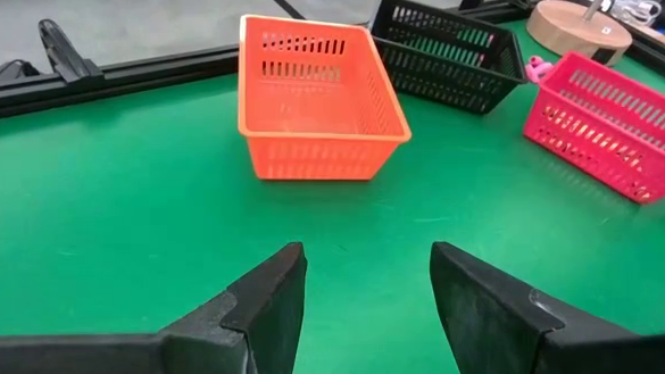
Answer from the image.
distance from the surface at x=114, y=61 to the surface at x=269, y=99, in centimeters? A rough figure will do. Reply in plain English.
The distance separating the surface at x=114, y=61 and the surface at x=269, y=99 is roughly 157 cm.
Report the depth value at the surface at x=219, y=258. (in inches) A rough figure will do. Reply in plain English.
From where the picture was taken, the surface at x=219, y=258 is about 9 in away.
